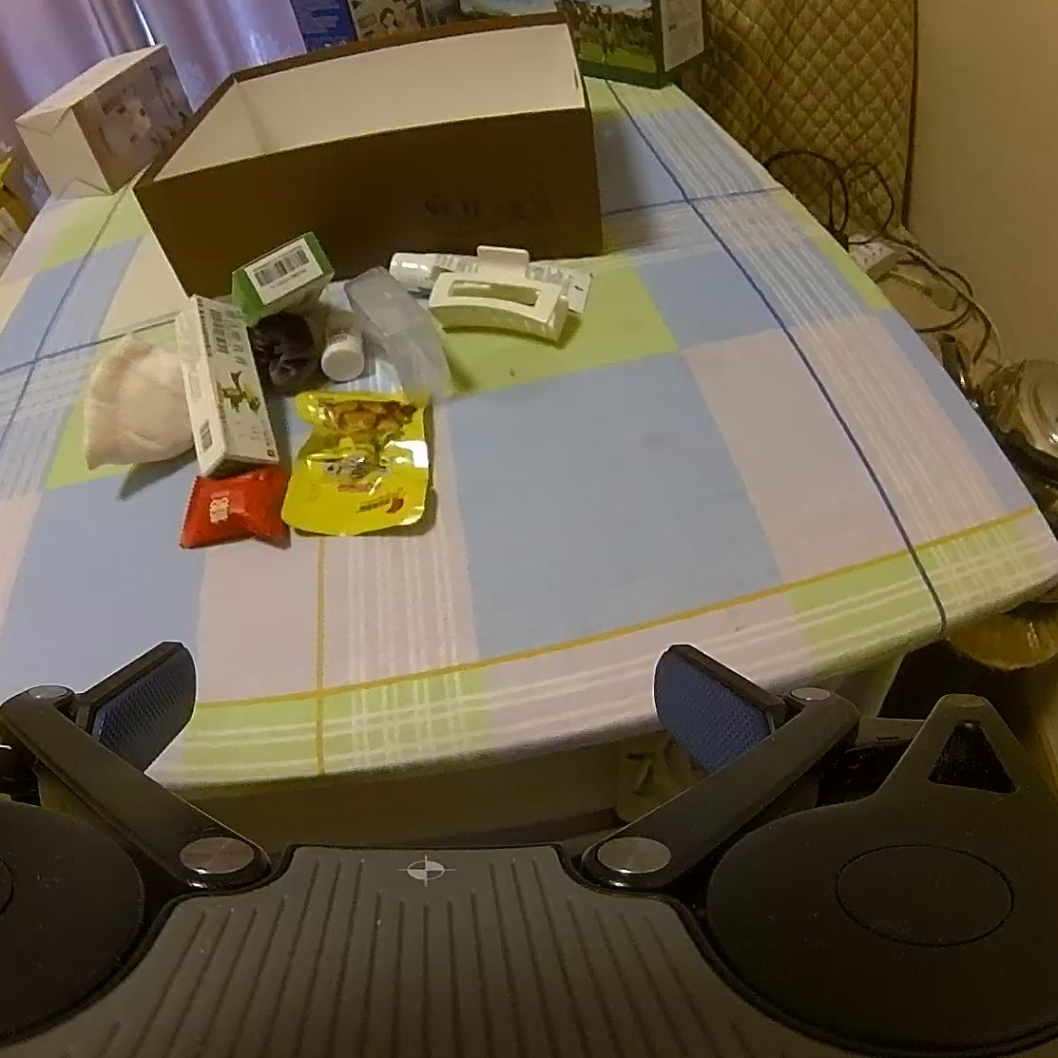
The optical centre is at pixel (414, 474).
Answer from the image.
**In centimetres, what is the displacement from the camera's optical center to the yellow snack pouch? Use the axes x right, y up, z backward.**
[-3.6, 0.2, -39.2]

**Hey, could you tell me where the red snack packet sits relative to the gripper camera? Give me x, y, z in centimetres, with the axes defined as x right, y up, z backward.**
[-10.0, -1.4, -38.2]

